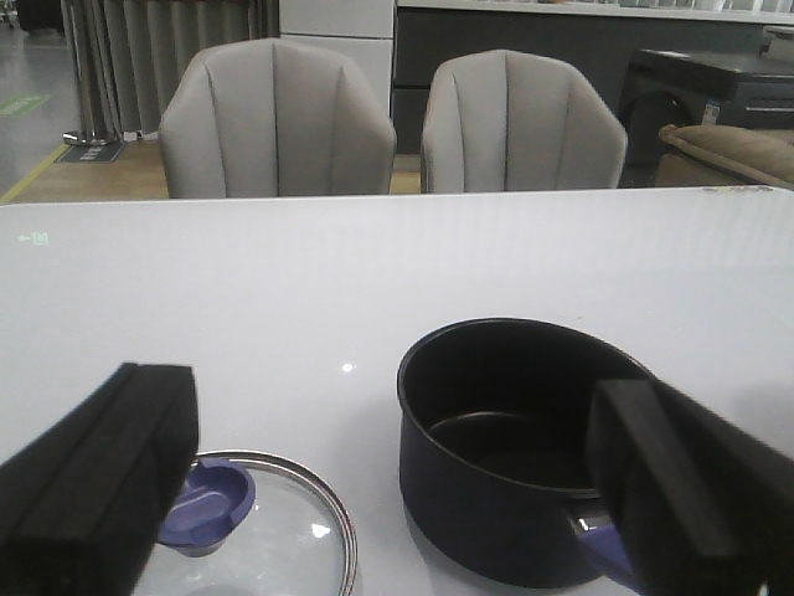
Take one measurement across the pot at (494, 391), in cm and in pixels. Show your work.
Physical span ~ 17.4 cm
Opposite edges: (472, 570), (538, 321)
Apparent span = sqrt((538 - 472)**2 + (570 - 321)**2) = 258 px
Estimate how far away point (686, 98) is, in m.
2.06
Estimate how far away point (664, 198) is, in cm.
99.6
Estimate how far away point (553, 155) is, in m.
1.42
